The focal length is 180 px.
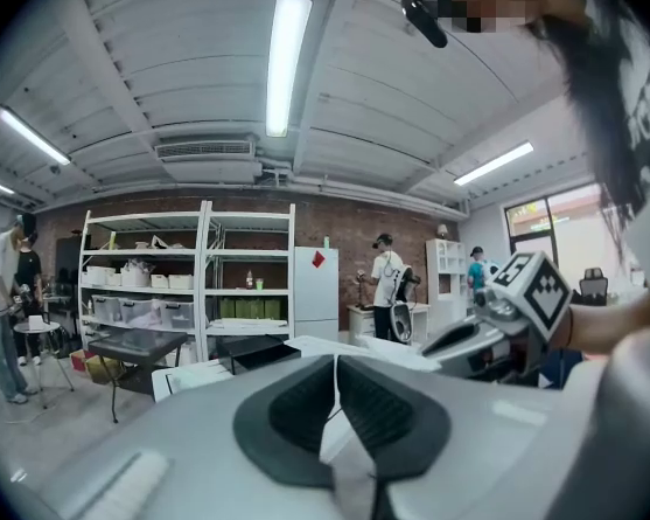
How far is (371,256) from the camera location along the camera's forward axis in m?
3.012

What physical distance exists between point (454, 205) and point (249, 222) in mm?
4506

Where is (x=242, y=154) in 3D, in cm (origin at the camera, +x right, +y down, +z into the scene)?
(-102.0, -129.7, 190.1)

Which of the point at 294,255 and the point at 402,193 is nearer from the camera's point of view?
the point at 294,255

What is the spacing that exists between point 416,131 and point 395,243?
1905 mm

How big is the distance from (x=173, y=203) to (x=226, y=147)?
1357mm

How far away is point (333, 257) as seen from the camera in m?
2.130

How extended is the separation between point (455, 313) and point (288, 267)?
2.834 meters

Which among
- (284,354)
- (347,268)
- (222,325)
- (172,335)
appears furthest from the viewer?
(347,268)

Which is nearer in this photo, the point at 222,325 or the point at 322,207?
the point at 222,325

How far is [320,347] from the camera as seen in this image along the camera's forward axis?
84.7 centimetres

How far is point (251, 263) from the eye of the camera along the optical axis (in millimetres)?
2454

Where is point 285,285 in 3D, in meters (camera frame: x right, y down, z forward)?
(-0.580, 0.373, 2.523)

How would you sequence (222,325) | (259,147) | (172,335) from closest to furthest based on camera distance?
(172,335), (222,325), (259,147)

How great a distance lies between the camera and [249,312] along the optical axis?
200.4 centimetres

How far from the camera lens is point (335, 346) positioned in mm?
861

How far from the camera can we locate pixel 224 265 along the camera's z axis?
234.9 centimetres

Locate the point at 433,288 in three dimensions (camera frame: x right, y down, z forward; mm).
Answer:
(2099, 531, 3051)

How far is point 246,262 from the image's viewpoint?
244.0cm

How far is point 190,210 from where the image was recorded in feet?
7.660

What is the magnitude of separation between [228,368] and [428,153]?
10.478 feet

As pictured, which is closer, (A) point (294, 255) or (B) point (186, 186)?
(A) point (294, 255)

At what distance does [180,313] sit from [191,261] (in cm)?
93.6
